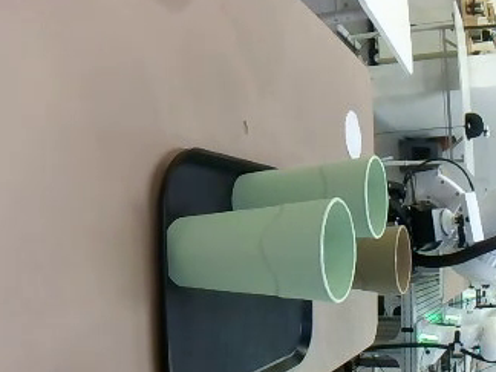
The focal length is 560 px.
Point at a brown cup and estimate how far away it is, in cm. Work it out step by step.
Pixel: (381, 257)
Edges: (380, 293), (386, 230)
Size in the image = sqrt((386 - 380)^2 + (293 - 230)^2) = 63 px
Actual size: about 7.7 cm
Distance = focal length * actual size / size in the image = 560 * 7.7 / 63 = 68.4 cm
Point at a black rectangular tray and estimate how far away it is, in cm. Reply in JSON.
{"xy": [228, 342], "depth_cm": 61.3}
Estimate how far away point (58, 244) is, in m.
0.375
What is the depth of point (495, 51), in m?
3.299
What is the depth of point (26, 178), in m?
0.342
